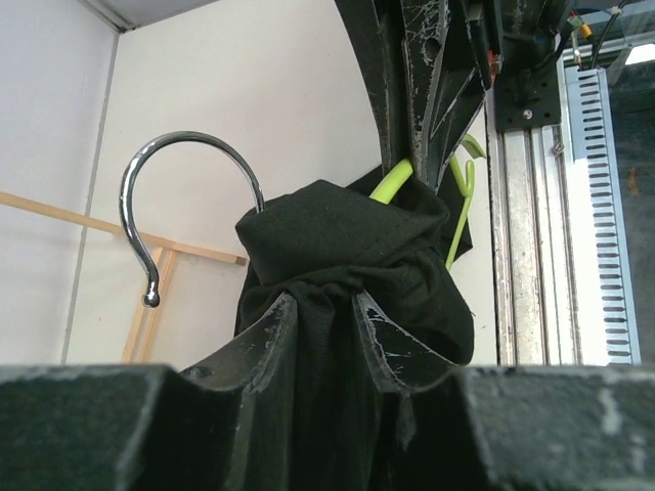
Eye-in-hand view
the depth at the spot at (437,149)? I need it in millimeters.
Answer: Approximately 217 millimeters.
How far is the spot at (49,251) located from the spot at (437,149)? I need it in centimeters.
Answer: About 76.4 centimeters.
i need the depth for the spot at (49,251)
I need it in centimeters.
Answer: That's 72.0 centimeters.
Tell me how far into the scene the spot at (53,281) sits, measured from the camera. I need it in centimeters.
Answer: That's 72.4 centimeters.
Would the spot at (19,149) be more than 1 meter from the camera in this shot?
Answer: No.
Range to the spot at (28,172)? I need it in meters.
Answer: About 0.693 meters.
